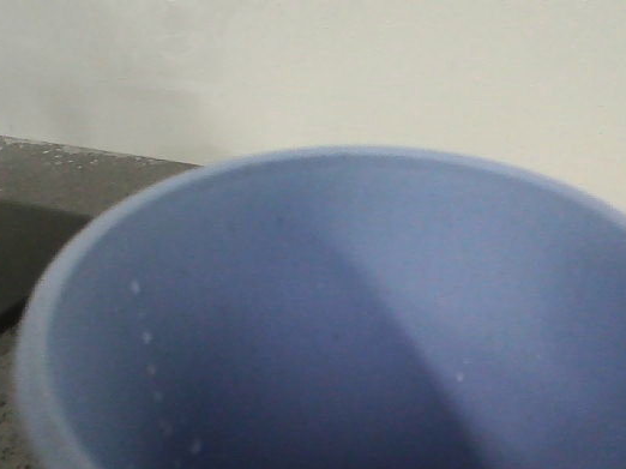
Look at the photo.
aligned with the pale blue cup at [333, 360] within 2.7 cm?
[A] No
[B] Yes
[B] Yes
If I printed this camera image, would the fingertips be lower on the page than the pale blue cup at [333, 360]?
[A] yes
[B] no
[A] yes
